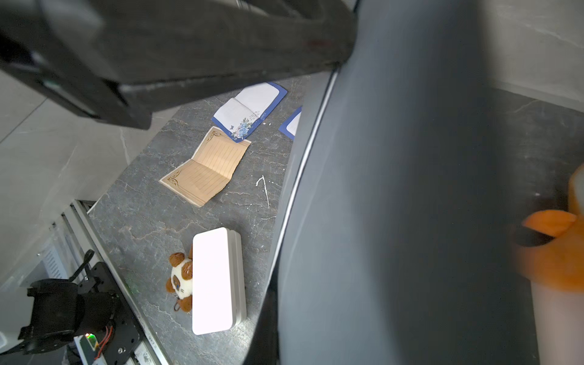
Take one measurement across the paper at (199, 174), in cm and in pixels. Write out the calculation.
True size ≈ 16.0 cm
Edges: (180, 195), (233, 141)
Size in pixels = √((233 - 180)² + (195 - 141)²) = 76 px
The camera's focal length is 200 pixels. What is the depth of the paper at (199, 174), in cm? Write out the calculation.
Distance from the camera = focal length × true size / size in pixels = 200 × 16.0 / 76 = 42.1 cm
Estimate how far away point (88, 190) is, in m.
0.562
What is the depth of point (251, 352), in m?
0.063
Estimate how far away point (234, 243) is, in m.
0.362
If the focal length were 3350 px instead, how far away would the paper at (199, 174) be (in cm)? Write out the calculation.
Distance from the camera = focal length × true size / size in pixels = 3350 × 16.0 / 76 = 705.3 cm
